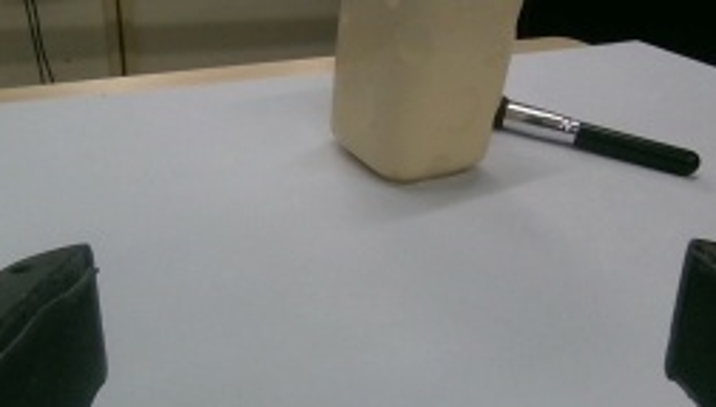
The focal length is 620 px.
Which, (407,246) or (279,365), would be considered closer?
(279,365)

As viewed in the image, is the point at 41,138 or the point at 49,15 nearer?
the point at 41,138

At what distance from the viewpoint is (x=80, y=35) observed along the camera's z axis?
4.603 ft

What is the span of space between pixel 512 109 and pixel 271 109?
0.17 meters

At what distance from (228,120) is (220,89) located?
0.06 meters

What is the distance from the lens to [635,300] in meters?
0.29

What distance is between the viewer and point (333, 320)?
25.4 centimetres

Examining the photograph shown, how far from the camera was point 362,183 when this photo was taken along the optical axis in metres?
0.36

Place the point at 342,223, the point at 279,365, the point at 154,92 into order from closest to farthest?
the point at 279,365, the point at 342,223, the point at 154,92

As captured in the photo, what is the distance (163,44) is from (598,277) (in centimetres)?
144.3

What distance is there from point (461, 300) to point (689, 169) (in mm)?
227

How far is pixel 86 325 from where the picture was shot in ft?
0.27

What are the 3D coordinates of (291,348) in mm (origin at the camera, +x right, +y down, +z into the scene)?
(-26, 56, 237)

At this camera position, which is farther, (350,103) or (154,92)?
(154,92)

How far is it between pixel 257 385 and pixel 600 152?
1.023ft

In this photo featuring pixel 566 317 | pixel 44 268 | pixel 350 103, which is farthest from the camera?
pixel 350 103

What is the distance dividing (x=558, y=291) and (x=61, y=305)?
9.91 inches

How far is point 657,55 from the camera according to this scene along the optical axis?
2.252ft

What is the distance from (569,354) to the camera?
252 millimetres

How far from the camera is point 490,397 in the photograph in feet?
0.74

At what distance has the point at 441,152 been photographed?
1.179 ft

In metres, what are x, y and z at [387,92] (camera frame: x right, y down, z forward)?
(0.015, -0.059, 0.335)

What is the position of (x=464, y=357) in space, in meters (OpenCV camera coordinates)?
(0.042, 0.061, 0.244)
